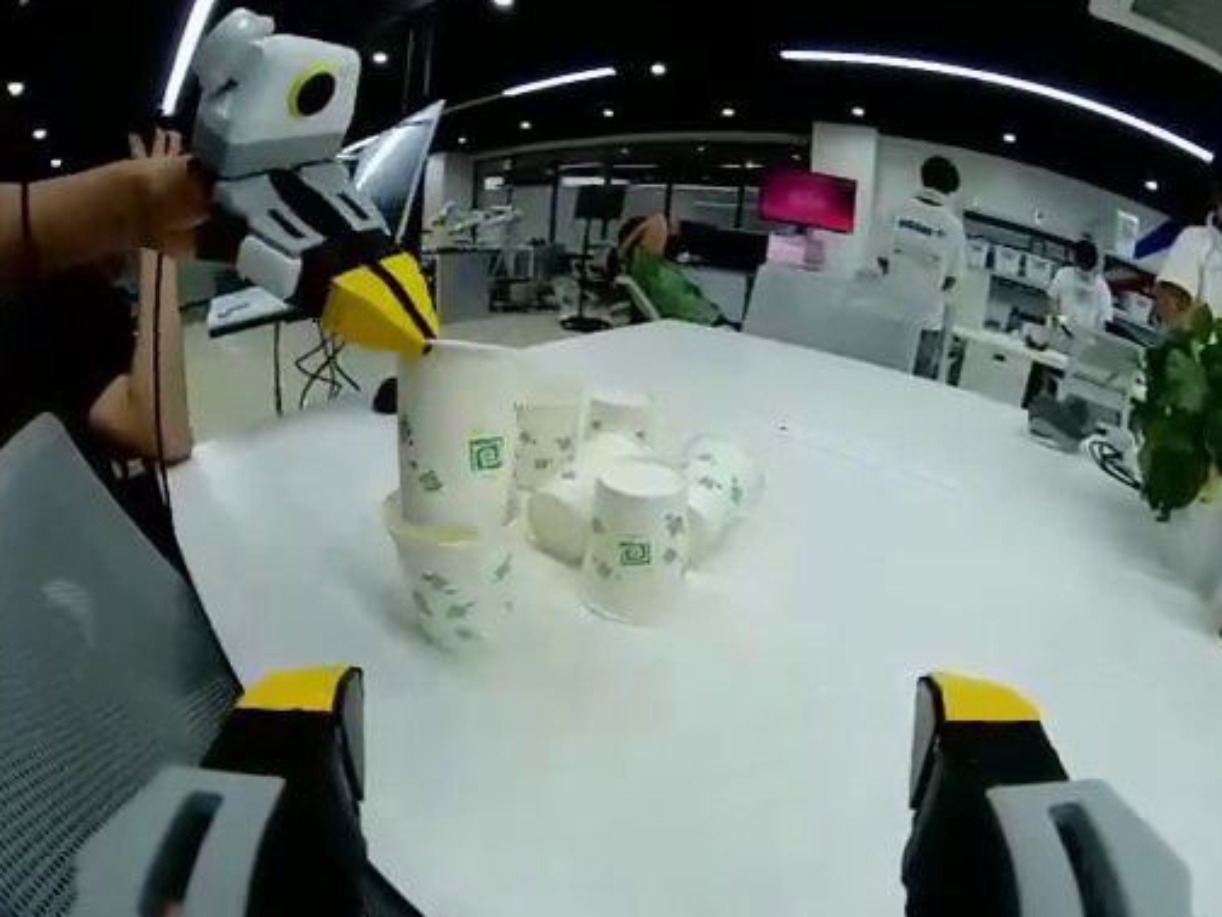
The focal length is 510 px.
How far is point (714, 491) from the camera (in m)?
0.354
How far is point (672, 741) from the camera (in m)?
0.218
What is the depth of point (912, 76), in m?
2.966
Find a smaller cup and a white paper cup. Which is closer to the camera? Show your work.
Smaller cup: at (721, 469), depth ≈ 37.1 cm
White paper cup: at (636, 566), depth ≈ 28.8 cm
Compare the depths: 28.8 < 37.1
Answer: white paper cup
